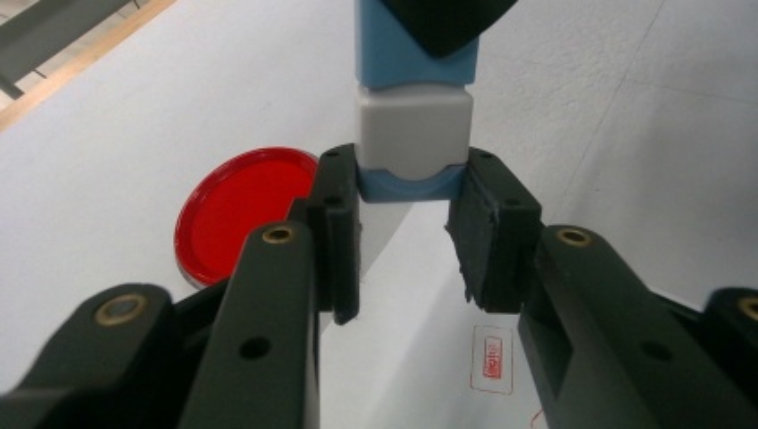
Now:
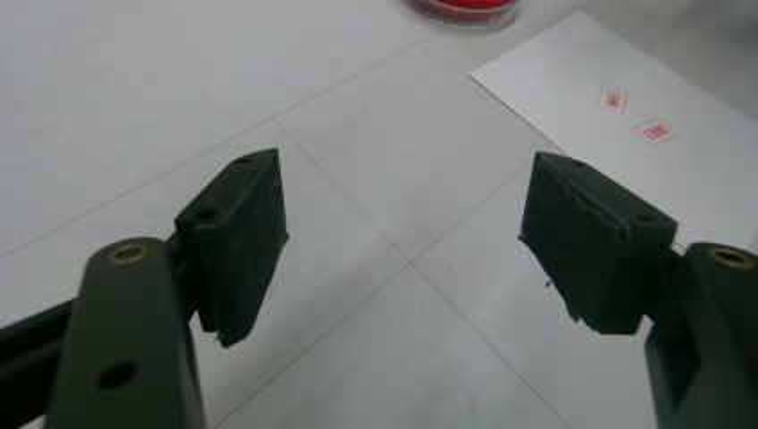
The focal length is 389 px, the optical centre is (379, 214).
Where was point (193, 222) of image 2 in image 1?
on the gripper
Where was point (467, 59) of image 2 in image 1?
hidden
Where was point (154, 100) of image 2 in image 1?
out of view
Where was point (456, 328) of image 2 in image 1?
out of view
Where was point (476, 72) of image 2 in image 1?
hidden
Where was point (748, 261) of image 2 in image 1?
on the gripper
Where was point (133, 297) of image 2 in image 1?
on the gripper
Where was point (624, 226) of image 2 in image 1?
on the gripper
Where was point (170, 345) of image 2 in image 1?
on the gripper
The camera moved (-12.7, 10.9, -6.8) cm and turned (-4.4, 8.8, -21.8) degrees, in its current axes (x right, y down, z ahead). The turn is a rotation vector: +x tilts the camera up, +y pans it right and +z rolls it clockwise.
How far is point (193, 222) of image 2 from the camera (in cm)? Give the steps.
Match in image 1: it moves with the camera, so can't triangulate
Depth by eye ≈ 7.2 cm
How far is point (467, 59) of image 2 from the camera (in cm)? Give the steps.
Match in image 1: hidden, so can't triangulate
Depth by eye ≈ 21.3 cm
